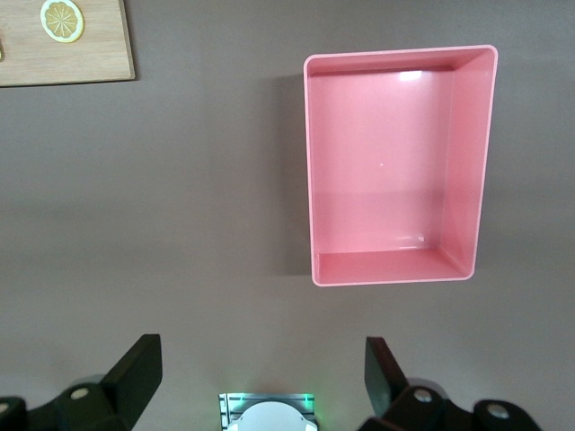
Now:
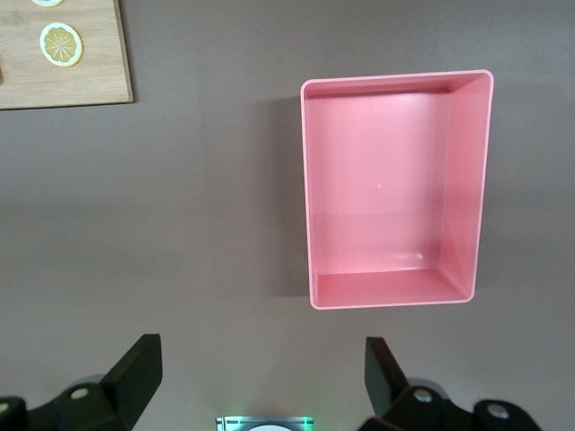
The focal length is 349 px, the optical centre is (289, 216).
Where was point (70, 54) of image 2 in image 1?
[71, 29]
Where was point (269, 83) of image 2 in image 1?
[272, 60]
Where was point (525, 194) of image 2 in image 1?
[526, 174]
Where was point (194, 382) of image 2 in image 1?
[197, 360]
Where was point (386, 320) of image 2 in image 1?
[387, 299]
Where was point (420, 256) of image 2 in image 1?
[421, 236]
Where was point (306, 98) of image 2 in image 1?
[309, 75]
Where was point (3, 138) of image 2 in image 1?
[5, 116]
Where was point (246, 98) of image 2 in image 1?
[249, 75]
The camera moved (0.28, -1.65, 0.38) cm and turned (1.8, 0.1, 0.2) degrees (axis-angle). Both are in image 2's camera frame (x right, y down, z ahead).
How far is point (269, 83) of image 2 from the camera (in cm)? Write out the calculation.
Same point in image 1: (272, 60)
Lens distortion: small
Corrected for the turn = (272, 60) rotated by (-1.8, -0.1, -0.2) degrees = (271, 73)
Parallax in y = 73 − 83 = -10 px
Pixels from centre = 73 − 216 = -143 px
Depth = (focal length × move down − pixels from centre × move ahead) ÷ parallax = (349 × (-1.65) − (-143) × 0.38) ÷ (-10) = (-575.85 − (-54.34)) ÷ (-10) = -521.51 ÷ (-10) = 52.2 cm
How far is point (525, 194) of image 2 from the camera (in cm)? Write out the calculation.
Same point in image 1: (526, 174)
Lens distortion: small
Corrected for the turn = (526, 174) rotated by (-1.8, -0.1, -0.2) degrees = (524, 184)
Parallax in y = 184 − 194 = -10 px
Pixels from centre = 184 − 216 = -32 px
Depth = (focal length × move down − pixels from centre × move ahead) ÷ parallax = (349 × (-1.65) − (-32) × 0.38) ÷ (-10) = (-575.85 − (-12.16)) ÷ (-10) = -563.69 ÷ (-10) = 56.4 cm
